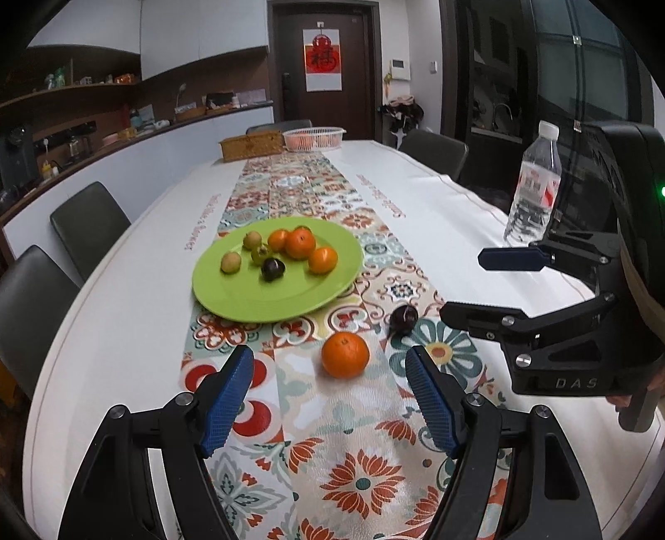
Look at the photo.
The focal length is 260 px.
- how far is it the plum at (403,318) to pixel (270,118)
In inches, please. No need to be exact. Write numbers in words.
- Seventy-six inches.
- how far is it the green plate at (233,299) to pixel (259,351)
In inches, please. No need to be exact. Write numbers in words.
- Three inches.
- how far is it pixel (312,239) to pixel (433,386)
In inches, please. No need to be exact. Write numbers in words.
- Ten inches.
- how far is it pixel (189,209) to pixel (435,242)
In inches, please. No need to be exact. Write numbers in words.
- Twenty-two inches.
